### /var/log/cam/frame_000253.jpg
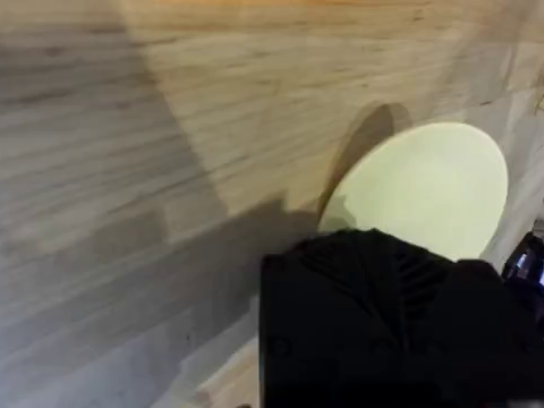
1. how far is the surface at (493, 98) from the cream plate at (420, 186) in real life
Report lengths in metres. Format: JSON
{"estimate_m": 0.211}
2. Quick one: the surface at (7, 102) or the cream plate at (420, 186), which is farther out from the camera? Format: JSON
{"estimate": "cream plate at (420, 186)"}
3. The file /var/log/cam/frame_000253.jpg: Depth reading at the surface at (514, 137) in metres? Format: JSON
{"estimate_m": 0.479}
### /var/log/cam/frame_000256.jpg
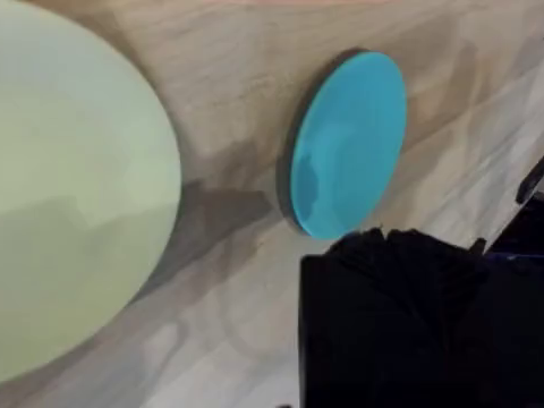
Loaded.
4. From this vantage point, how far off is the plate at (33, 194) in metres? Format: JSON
{"estimate_m": 0.131}
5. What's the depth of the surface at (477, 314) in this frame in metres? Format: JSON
{"estimate_m": 0.137}
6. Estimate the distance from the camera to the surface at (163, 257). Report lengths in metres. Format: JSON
{"estimate_m": 0.181}
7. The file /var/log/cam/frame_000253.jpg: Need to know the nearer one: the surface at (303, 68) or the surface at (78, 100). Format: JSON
{"estimate": "surface at (78, 100)"}
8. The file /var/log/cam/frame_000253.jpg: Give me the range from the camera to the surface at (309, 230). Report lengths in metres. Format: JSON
{"estimate_m": 0.180}
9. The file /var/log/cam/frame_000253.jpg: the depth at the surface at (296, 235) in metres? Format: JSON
{"estimate_m": 0.184}
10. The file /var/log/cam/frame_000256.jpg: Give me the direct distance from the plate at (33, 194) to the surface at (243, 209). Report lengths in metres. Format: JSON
{"estimate_m": 0.097}
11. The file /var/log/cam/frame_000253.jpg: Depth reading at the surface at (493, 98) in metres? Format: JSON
{"estimate_m": 0.361}
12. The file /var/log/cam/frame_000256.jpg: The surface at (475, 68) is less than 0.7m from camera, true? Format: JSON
{"estimate": true}
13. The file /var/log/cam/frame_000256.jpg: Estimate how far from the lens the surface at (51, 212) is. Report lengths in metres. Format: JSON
{"estimate_m": 0.136}
